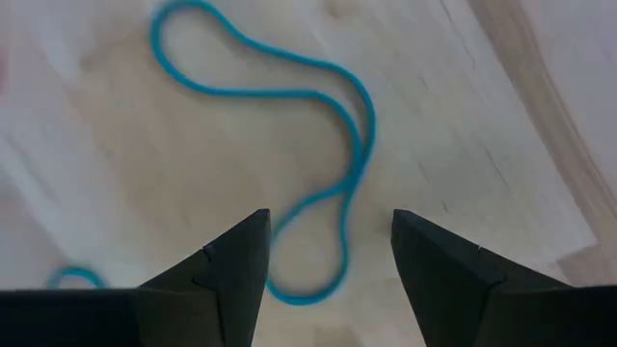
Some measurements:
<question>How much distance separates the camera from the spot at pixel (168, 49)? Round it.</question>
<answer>The range from the camera to the spot at pixel (168, 49) is 4 inches.</answer>
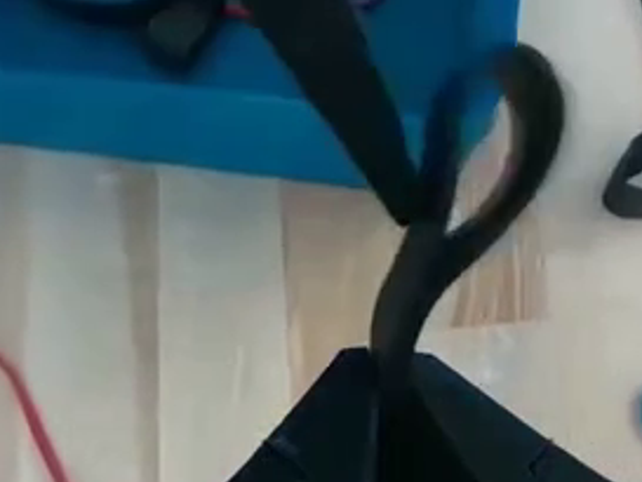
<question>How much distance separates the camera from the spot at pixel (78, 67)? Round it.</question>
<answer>The range from the camera to the spot at pixel (78, 67) is 12 inches.</answer>
